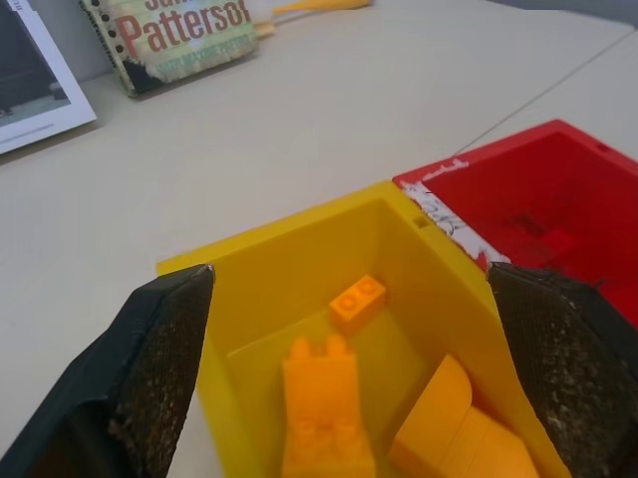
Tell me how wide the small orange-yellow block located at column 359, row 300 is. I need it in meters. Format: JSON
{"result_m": 0.020}

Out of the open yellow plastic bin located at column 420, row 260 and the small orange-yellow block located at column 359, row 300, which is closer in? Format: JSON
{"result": "open yellow plastic bin"}

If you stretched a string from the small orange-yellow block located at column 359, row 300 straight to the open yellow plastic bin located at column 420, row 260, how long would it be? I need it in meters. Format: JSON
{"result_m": 0.047}

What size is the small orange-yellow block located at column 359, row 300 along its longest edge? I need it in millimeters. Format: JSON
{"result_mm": 33}

